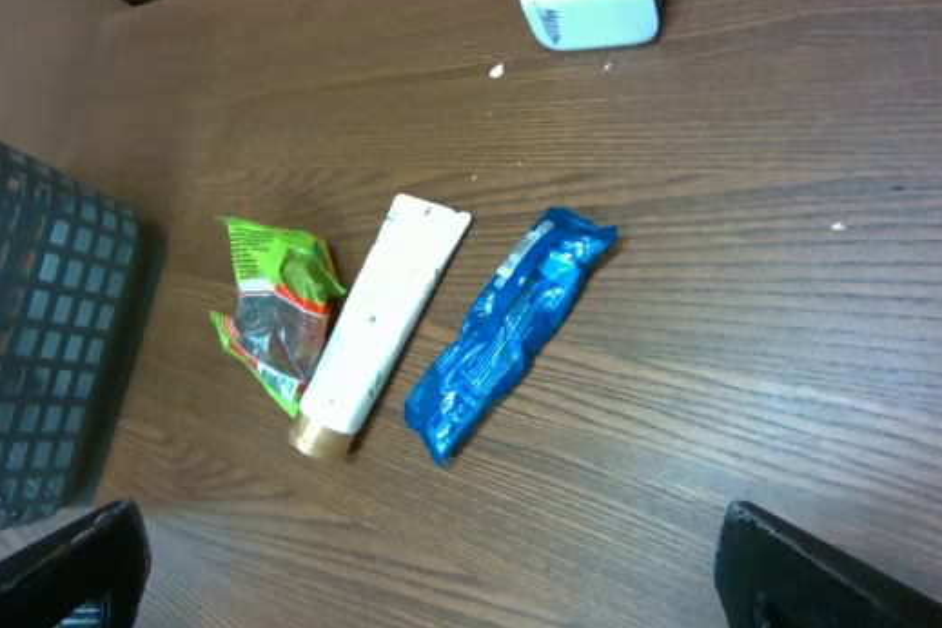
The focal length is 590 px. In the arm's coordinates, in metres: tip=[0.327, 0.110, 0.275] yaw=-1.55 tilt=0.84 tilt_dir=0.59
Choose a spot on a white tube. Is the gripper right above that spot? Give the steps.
White tube: pixel (423, 227)
Where the gripper would land: (690, 486)
Error right in the image ≈ -0.173 m
Error up in the image ≈ 0.190 m
Image right, in the arm's axes = (cos(yaw), sin(yaw)) = (cos(-1.55), sin(-1.55)) = (0.021, -1.000)
Image up, in the arm's axes = (-sin(yaw), cos(yaw)) = (1.000, 0.021)
Move = error right × image right + error up × image up = -0.173 × (0.021, -1.000) + 0.190 × (1.000, 0.021) = (0.186, 0.177) m
Target = tip + move = (0.327, 0.110) + (0.186, 0.177) = (0.513, 0.287) m
Distance to move = √(0.186² + 0.177²) = 0.257 m
Lined up (within 0.02 m)? 0.257 ≥ 0.02, so no
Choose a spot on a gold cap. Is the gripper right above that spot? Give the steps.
Gold cap: pixel (322, 443)
Where the gripper would land: (690, 486)
Error right in the image ≈ -0.248 m
Error up in the image ≈ 0.026 m
Image right, in the arm's axes = (cos(yaw), sin(yaw)) = (cos(-1.55), sin(-1.55)) = (0.021, -1.000)
Image up, in the arm's axes = (-sin(yaw), cos(yaw)) = (1.000, 0.021)
Move = error right × image right + error up × image up = -0.248 × (0.021, -1.000) + 0.026 × (1.000, 0.021) = (0.021, 0.249) m
Target = tip + move = (0.327, 0.110) + (0.021, 0.249) = (0.348, 0.359) m
Distance to move = √(0.021² + 0.249²) = 0.250 m
Lined up (within 0.02 m)? 0.250 ≥ 0.02, so no
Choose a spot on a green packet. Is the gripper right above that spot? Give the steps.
Green packet: pixel (274, 329)
Where the gripper would land: (690, 486)
Error right in the image ≈ -0.305 m
Error up in the image ≈ 0.119 m
Image right, in the arm's axes = (cos(yaw), sin(yaw)) = (cos(-1.55), sin(-1.55)) = (0.021, -1.000)
Image up, in the arm's axes = (-sin(yaw), cos(yaw)) = (1.000, 0.021)
Move = error right × image right + error up × image up = -0.305 × (0.021, -1.000) + 0.119 × (1.000, 0.021) = (0.113, 0.307) m
Target = tip + move = (0.327, 0.110) + (0.113, 0.307) = (0.440, 0.417) m
Distance to move = √(0.113² + 0.307²) = 0.327 m
Lined up (within 0.02 m)? 0.327 ≥ 0.02, so no
